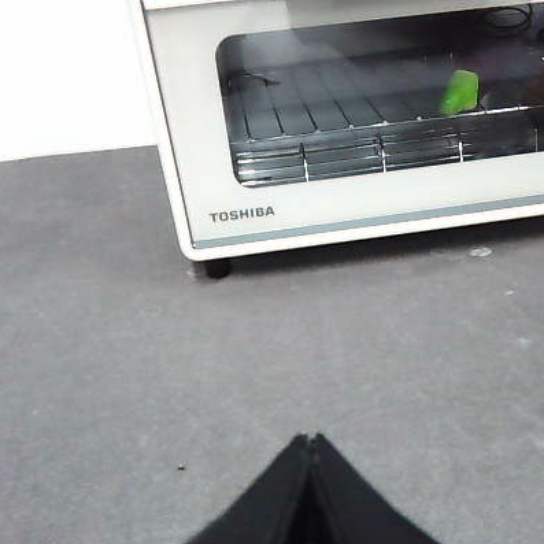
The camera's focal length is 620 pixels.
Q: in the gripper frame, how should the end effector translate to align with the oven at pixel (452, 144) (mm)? 90 millimetres to the right; 43 millimetres up
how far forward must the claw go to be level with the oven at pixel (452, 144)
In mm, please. 308 millimetres
